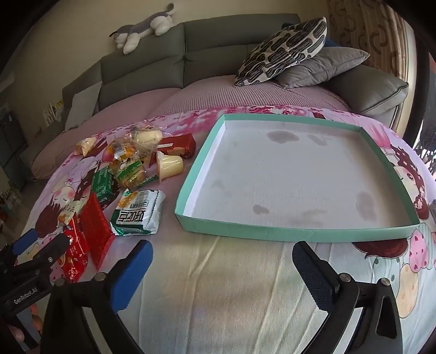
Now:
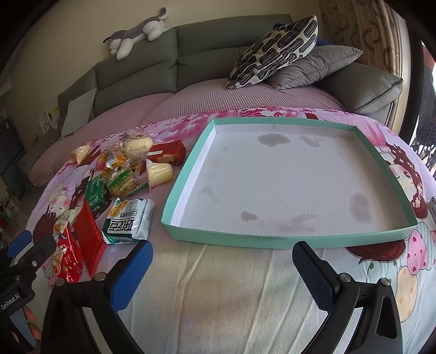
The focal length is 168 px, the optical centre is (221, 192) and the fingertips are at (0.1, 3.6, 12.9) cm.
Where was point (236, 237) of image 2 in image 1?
[250, 228]
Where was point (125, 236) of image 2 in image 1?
[135, 227]
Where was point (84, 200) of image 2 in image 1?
[90, 191]
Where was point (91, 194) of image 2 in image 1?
[99, 185]
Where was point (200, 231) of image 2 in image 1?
[215, 222]
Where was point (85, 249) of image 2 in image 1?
[92, 240]
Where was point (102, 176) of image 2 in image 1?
[109, 168]
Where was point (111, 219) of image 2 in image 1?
[120, 210]
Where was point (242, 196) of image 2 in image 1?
[253, 190]
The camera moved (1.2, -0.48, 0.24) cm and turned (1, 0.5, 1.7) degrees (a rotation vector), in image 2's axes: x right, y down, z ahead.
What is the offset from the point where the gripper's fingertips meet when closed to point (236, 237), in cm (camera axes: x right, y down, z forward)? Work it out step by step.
Match in image 1: (250, 228)
Lens distortion: small
With the camera's turn undone = (250, 228) rotated by (-1, -0.5, -1.7) degrees = (250, 230)
Disparity in x = 250 - 236 = 14 px
Pixels from centre = 250 - 221 = 29 px
Depth = (focal length * move right - pixels from centre * move ahead) / disparity = (168 * 1.2 - 29 * 0.24) / 14 = (201.6 - 6.96) / 14 = 194.64 / 14 = 13.9 cm
Right of the camera = (x - centre x) * depth / focal length = (236 - 221) * 13.9 / 168 = 1.2 cm
Down from the camera = (y - centre y) * depth / focal length = (237 - 192) * 13.9 / 168 = 3.7 cm
From the fingertips = (right, down, depth) - fingertips = (1.2, 3.7, 13.9) - (0.1, 3.6, 12.9) = (1.1, 0.1, 1.0) cm
Between the fingers? maybe
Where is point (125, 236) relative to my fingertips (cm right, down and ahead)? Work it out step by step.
Match in image 1: (135, 227)
Lens distortion: too large to triangulate
Depth ~ 15.5 cm
Right of the camera ~ -10.2 cm
Down from the camera ~ 4.7 cm
From the fingertips = (right, down, depth) - fingertips = (-10.2, 4.7, 15.5) - (0.1, 3.6, 12.9) = (-10.3, 1.1, 2.6) cm
Between the fingers? no
